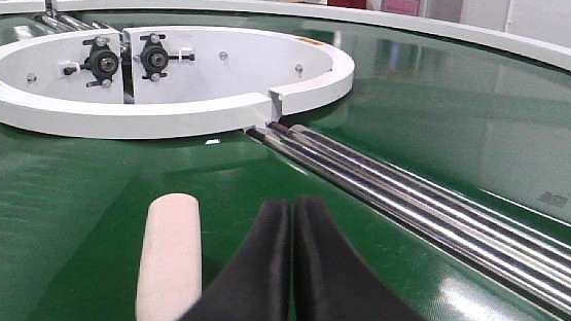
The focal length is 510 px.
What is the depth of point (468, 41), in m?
1.373
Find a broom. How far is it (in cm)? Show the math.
Pixel: (170, 263)
Edges: (139, 267), (202, 272)
Size in pixels = sqrt((202 - 139)^2 + (272 - 267)^2) = 63 px
Real size: about 4.2 cm
Depth = focal length * real size / size in pixels = 510 * 4.2 / 63 = 34.0 cm
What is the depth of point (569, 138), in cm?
72.4
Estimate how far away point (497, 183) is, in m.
0.578
